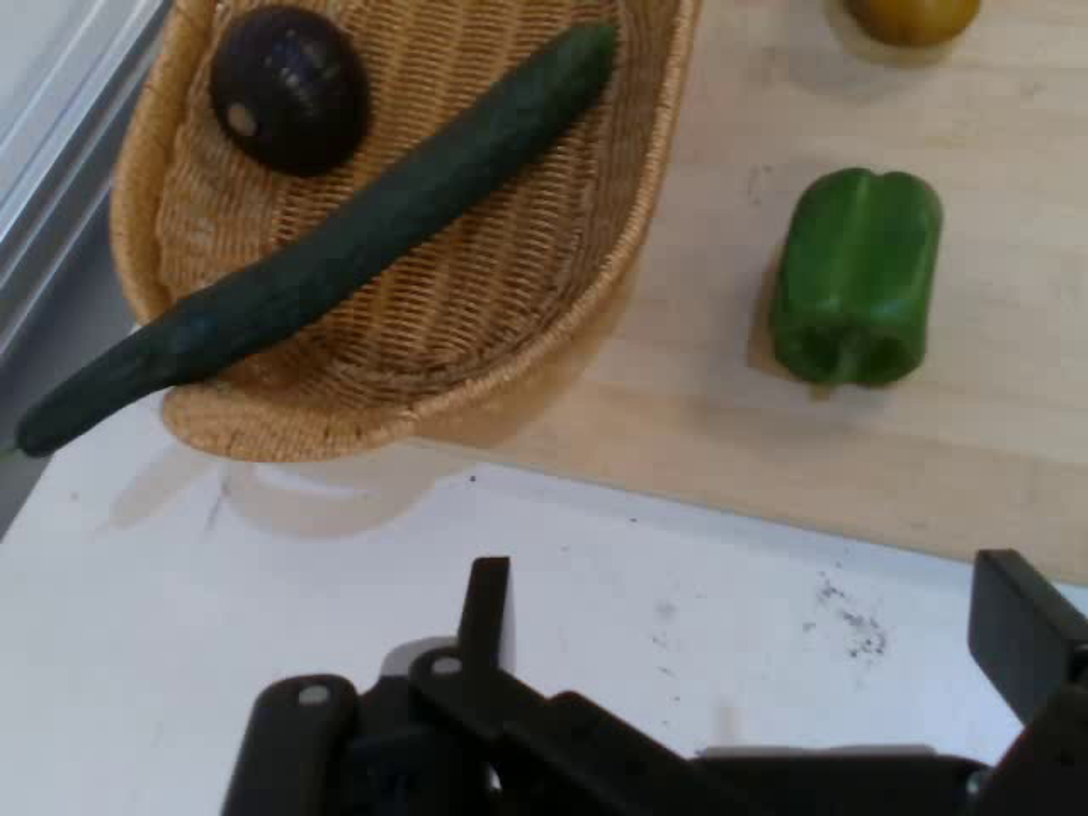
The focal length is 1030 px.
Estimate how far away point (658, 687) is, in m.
0.456
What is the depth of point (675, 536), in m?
0.476
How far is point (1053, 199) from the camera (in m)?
0.479
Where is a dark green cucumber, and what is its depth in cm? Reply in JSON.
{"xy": [277, 296], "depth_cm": 44.8}
